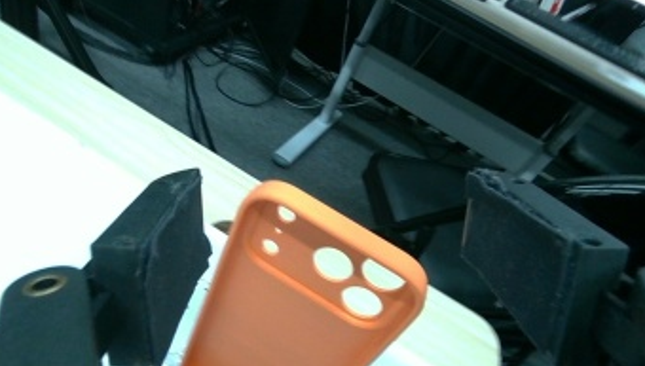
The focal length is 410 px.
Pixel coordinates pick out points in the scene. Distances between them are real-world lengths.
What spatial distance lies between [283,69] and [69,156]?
1396 mm

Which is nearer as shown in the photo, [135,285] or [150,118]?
[135,285]

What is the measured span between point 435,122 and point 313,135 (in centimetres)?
46.7

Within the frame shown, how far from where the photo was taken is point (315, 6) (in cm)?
168.3

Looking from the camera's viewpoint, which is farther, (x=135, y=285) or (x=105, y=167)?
(x=105, y=167)

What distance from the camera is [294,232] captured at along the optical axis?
0.527ft

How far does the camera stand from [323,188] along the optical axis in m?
1.49

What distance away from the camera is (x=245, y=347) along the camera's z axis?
203mm

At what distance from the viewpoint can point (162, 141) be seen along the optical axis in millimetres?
400

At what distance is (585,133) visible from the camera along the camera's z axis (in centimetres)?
167.3

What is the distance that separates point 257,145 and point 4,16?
92.6cm

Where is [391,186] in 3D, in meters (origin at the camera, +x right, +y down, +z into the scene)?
(0.145, 0.007, 0.881)

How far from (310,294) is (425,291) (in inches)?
1.98

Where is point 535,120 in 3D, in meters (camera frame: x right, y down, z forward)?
(0.873, -0.258, 1.726)

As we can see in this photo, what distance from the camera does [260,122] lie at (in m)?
1.62

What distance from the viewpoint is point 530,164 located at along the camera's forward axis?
151.0 centimetres
